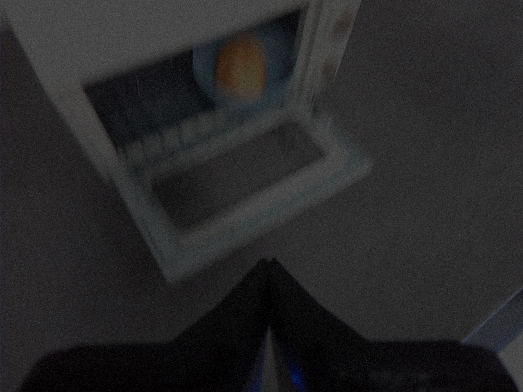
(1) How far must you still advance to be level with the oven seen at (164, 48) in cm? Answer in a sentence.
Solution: The axial distance from the jaws to the oven seen at (164, 48) is 25.4 centimetres.
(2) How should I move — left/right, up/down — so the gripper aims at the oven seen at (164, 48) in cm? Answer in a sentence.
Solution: To center the oven seen at (164, 48) on the tool axis, the gripper moves 9.3 centimetres to the left and 7.9 centimetres up.
